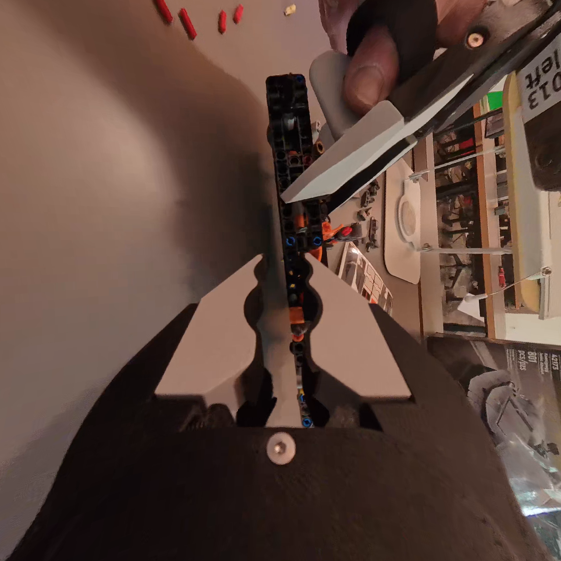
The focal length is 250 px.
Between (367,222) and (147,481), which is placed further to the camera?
(367,222)

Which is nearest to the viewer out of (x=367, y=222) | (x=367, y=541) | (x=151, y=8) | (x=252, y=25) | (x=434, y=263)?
(x=367, y=541)

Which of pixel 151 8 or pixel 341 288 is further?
pixel 151 8

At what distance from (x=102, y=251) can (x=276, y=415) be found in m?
0.19

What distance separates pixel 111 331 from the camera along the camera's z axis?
0.14 m

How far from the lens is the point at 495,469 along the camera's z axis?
0.164 ft

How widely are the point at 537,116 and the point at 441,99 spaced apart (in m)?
0.09

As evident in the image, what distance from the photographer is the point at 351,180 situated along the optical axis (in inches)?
7.70

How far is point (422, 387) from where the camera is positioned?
2.55 inches

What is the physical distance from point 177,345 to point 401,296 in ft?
1.42

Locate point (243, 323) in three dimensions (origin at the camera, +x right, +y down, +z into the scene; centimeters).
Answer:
(-1.3, 1.5, 8.5)

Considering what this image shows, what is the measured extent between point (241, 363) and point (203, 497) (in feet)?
0.10

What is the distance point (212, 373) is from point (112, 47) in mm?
194

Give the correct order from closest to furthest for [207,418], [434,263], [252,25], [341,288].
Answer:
[207,418] < [341,288] < [252,25] < [434,263]

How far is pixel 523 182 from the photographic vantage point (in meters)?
0.30

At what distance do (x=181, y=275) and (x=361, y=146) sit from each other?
13.2 centimetres

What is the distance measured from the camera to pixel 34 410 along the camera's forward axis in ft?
0.38

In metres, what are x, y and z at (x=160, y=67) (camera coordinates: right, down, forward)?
(-0.079, -0.140, 0.162)

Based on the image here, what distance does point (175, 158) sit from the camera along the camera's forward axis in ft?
0.55

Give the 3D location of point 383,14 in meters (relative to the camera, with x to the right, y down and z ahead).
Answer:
(0.044, -0.114, 0.104)

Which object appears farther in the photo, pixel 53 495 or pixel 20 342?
pixel 20 342

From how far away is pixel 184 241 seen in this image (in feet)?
0.56

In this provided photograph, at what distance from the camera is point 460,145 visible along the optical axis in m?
2.69
